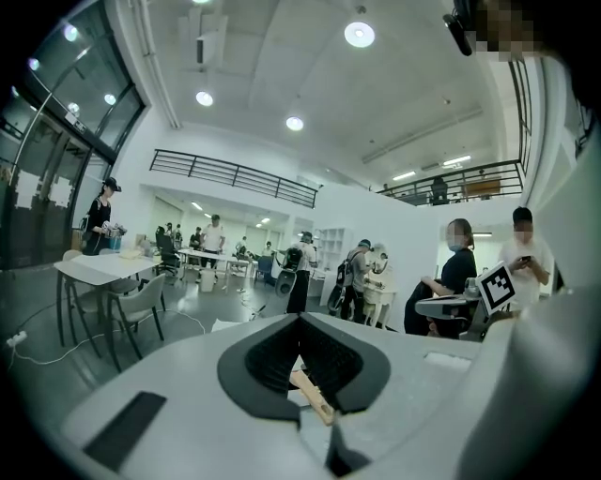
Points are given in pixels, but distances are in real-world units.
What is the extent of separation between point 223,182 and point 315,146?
405.2 centimetres

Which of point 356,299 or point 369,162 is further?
point 369,162

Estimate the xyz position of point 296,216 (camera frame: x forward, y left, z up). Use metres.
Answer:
(4.961, 0.133, 0.914)

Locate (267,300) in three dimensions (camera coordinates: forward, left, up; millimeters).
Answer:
(2872, 702, -1258)

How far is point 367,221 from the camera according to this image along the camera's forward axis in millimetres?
2967

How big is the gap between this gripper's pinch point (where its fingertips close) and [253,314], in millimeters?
2430

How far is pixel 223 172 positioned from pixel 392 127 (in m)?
6.293

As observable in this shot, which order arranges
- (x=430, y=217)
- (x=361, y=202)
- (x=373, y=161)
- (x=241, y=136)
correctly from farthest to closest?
(x=373, y=161) > (x=241, y=136) > (x=361, y=202) > (x=430, y=217)

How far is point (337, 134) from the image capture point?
478.8 cm

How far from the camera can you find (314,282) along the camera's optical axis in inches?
143.43

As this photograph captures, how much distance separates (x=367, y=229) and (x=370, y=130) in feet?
14.409

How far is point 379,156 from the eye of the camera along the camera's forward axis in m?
5.284

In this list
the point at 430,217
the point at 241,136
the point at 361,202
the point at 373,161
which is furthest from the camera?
the point at 373,161

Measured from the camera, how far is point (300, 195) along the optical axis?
521.3cm

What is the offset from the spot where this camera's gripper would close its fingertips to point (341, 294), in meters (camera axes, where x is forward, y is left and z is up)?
(2.055, -0.658, -0.804)

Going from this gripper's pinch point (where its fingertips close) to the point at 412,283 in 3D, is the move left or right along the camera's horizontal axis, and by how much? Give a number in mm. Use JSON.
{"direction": "right", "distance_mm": 1861}

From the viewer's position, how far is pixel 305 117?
418.3cm

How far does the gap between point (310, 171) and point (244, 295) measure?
6.071m

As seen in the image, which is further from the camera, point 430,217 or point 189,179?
point 189,179

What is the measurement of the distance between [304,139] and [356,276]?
18.519ft

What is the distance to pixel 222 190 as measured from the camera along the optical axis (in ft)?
13.293

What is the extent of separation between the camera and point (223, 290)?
9.493 ft

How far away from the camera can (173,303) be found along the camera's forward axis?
1.727m

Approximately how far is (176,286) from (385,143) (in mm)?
8274

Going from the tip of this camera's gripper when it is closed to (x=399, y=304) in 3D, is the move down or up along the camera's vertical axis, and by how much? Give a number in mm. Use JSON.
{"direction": "down", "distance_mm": 1035}

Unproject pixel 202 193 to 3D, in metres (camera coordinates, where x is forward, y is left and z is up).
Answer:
(3.806, 3.047, 1.514)

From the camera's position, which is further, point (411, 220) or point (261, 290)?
point (261, 290)
